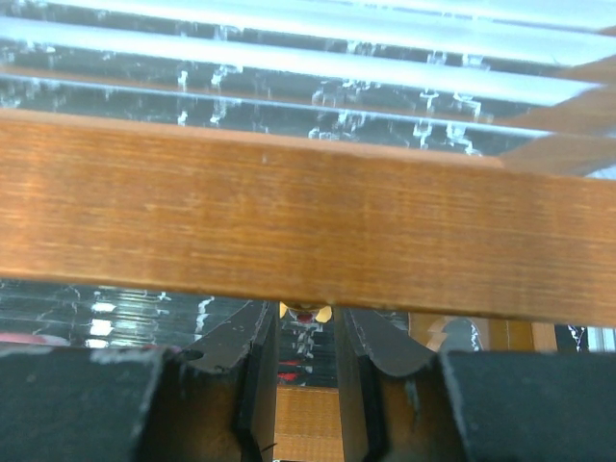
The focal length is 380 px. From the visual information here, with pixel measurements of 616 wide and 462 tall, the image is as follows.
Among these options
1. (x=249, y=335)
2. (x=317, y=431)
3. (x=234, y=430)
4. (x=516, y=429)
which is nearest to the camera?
(x=516, y=429)

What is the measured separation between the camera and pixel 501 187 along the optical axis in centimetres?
5.0

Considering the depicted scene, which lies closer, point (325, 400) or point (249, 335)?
point (249, 335)

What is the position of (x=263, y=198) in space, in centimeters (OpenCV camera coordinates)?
(-0.6, -0.4, 4.6)

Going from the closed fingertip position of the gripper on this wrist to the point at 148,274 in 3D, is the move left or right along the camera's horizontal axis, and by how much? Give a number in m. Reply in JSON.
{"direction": "left", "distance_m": 0.017}

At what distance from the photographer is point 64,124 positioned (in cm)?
4.7

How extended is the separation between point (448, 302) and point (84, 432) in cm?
3.9

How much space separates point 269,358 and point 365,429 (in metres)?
0.045

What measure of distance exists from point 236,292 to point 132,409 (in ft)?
0.052

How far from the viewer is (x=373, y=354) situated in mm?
73

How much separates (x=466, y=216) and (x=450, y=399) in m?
0.024

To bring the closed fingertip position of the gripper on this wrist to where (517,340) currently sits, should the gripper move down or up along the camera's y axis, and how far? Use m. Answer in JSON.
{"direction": "down", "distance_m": 0.030}

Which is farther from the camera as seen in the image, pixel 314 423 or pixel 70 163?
pixel 314 423

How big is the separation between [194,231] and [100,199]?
0.012 meters

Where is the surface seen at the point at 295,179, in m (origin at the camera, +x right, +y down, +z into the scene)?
(-0.002, -0.007, 0.047)

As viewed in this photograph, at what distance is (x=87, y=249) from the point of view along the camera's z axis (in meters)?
0.043

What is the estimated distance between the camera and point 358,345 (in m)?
0.081

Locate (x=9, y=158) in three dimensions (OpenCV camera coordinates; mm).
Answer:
(-37, -9, 46)

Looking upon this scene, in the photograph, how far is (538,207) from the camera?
49 mm

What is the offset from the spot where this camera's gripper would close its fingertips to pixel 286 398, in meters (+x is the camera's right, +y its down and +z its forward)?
(-0.009, 0.052, 0.014)

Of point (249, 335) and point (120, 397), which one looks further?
point (249, 335)

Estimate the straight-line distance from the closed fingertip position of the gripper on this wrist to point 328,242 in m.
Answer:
0.105

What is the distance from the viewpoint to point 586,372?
0.108 ft

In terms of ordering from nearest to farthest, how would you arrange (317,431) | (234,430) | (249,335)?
(234,430)
(249,335)
(317,431)

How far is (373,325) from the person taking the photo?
0.094m

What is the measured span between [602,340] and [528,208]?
1.275 ft

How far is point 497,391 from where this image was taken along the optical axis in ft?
0.104
